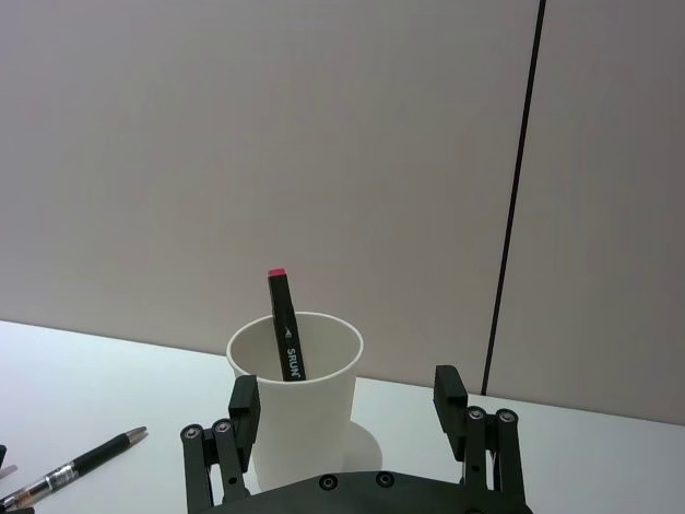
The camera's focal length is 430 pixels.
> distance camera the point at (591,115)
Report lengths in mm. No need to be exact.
315 mm
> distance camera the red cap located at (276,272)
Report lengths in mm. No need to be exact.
317 mm
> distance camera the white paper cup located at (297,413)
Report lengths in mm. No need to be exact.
254 mm
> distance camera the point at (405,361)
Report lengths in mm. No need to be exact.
438 mm
